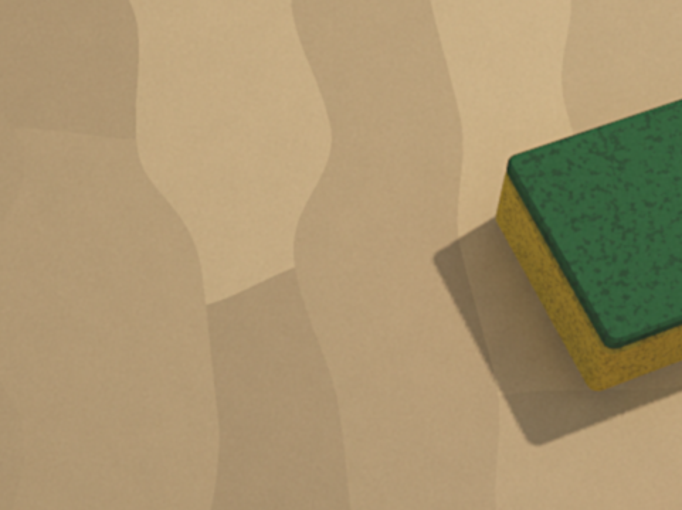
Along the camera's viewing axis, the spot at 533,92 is 56.0 centimetres out.
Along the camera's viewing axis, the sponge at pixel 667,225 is 49.3 centimetres out.
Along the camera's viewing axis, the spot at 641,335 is 47.5 centimetres out.
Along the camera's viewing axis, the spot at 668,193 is 50.0 centimetres out.
